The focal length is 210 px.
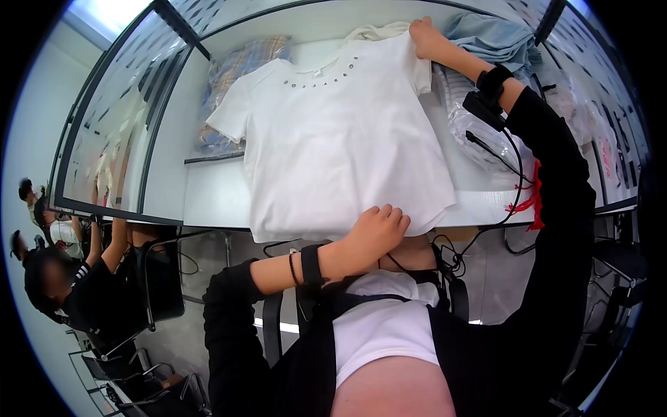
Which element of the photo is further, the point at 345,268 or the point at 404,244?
the point at 404,244

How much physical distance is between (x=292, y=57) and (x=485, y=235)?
1170 mm

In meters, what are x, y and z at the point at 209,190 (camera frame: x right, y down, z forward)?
(-0.272, -0.036, 0.435)

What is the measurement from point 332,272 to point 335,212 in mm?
127

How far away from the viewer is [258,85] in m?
0.406

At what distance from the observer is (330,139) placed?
0.395 m

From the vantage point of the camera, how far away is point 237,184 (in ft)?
1.408

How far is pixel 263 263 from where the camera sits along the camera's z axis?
28.2 centimetres

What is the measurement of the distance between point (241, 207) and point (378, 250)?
0.302m

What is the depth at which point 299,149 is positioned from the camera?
15.59 inches

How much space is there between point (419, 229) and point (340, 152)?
19.9 centimetres

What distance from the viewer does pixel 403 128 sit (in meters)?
0.354

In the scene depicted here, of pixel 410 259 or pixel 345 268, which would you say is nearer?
pixel 345 268

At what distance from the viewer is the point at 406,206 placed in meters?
0.355

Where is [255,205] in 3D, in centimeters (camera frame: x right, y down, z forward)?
(-13.7, -0.2, 39.0)

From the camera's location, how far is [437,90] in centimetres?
32.8

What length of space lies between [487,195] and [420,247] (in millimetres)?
237

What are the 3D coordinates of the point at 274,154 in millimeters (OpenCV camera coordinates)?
(-101, -98, 389)

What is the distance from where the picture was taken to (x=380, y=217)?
296 millimetres

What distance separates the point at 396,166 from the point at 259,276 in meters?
0.286
